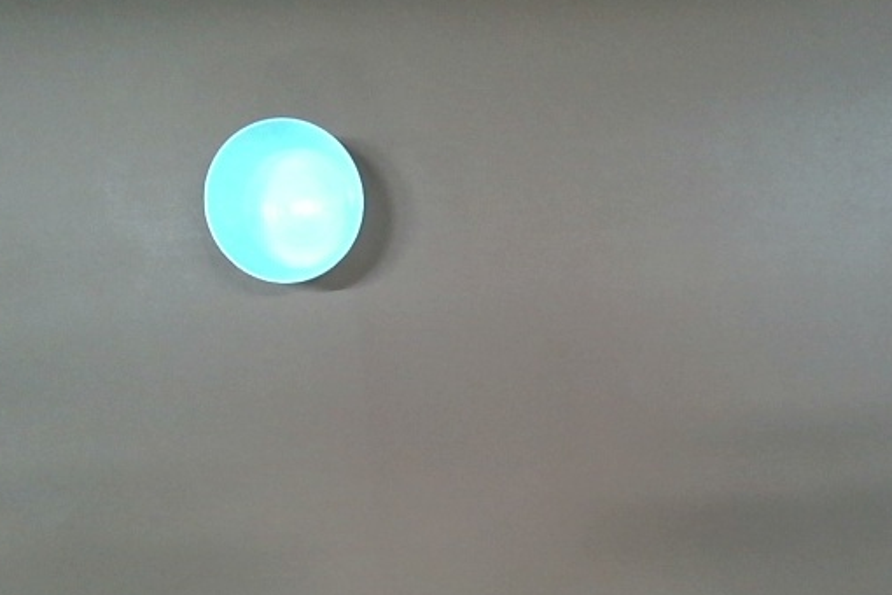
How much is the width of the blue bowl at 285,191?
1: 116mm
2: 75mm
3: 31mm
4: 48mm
1: 116mm
